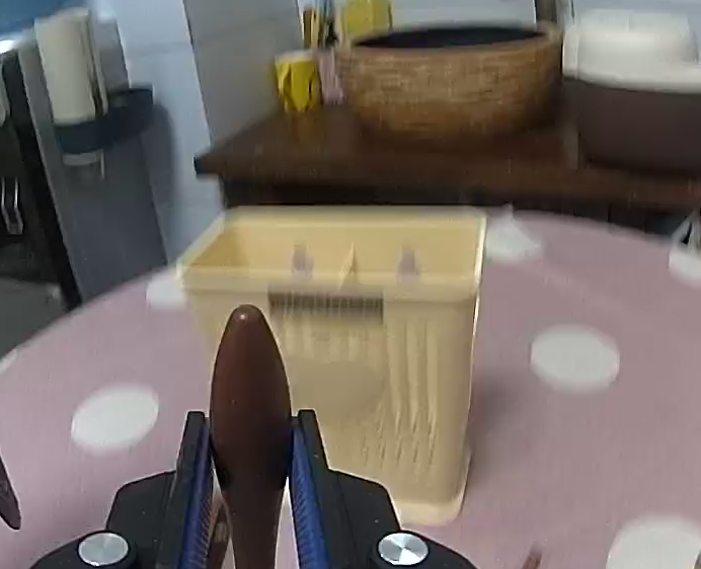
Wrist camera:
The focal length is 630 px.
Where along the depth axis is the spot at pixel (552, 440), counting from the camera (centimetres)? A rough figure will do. 38 cm
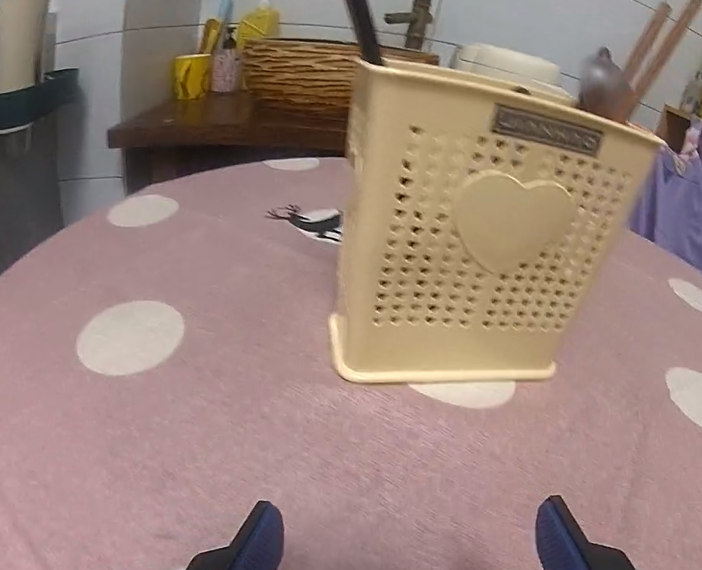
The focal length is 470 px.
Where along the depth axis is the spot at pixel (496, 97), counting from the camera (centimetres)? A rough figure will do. 17 cm
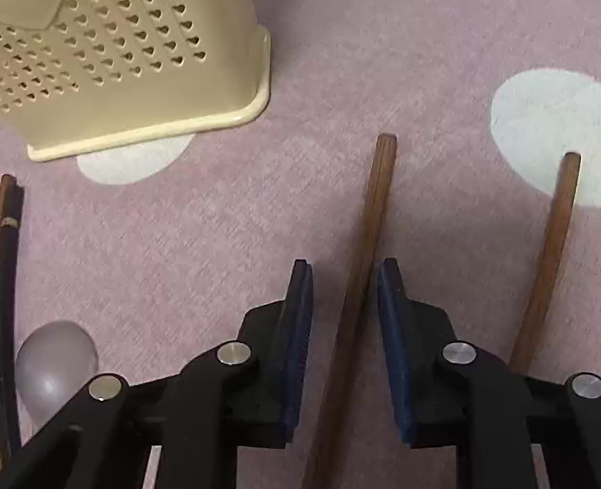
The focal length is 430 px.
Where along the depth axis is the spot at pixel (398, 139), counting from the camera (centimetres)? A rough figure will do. 15 cm
